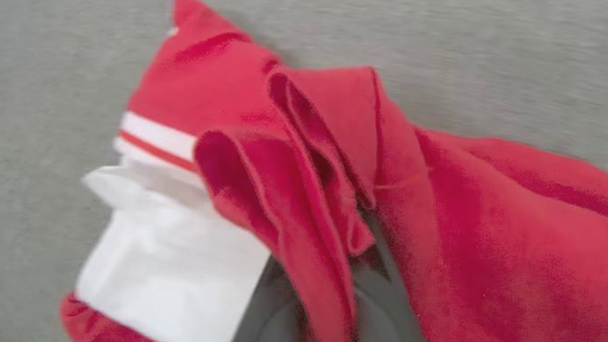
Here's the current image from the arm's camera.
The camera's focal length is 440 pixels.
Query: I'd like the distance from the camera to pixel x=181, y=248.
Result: 144 mm
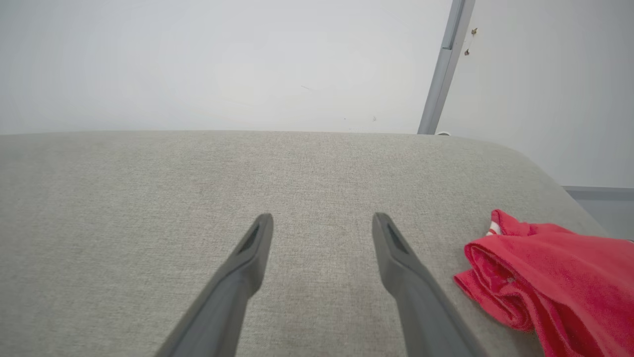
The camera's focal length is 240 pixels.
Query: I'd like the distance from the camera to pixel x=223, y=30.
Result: 445 mm
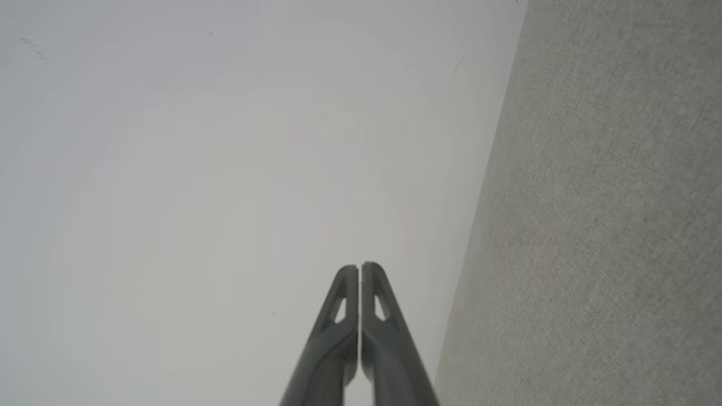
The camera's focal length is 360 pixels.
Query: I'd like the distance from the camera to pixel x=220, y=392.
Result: 753 mm
